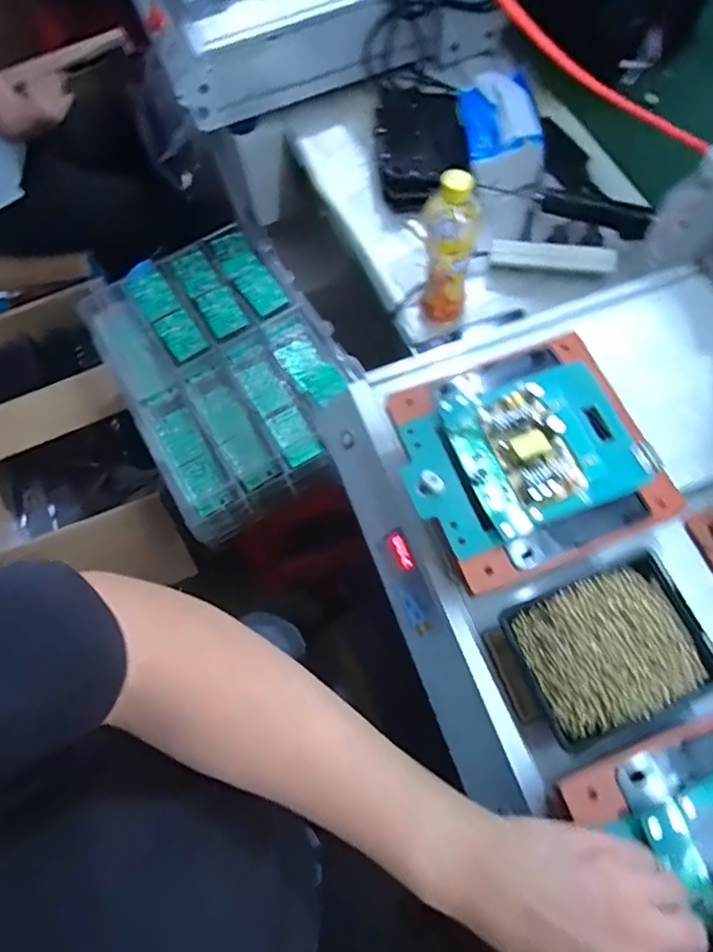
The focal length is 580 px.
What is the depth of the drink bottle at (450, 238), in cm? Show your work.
Edge pixels: (452, 168), (449, 327)
True size ≈ 20.0 cm
Size in pixels = √((452 − 449)² + (327 − 168)²) = 159 px
Depth = focal length × true size / size in pixels = 580 × 20.0 / 159 = 73.0 cm
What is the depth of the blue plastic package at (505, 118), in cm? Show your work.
Edge pixels: (486, 72), (510, 151)
True size ≈ 12.3 cm
Size in pixels = √((510 − 486)² + (151 − 72)²) = 83 px
Depth = focal length × true size / size in pixels = 580 × 12.3 / 83 = 86.0 cm
